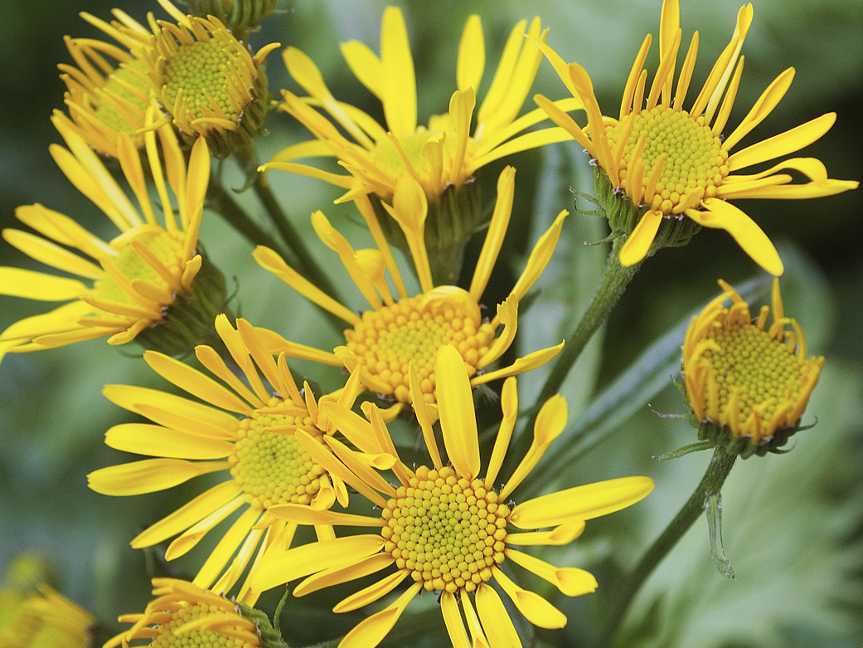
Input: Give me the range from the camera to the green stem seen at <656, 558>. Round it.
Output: 14 centimetres
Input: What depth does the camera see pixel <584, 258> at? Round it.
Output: 18 centimetres
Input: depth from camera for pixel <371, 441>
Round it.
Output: 13 centimetres
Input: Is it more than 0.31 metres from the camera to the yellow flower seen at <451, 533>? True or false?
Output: False
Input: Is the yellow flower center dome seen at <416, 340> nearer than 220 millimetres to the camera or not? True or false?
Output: True
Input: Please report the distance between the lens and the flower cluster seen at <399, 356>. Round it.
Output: 14 centimetres
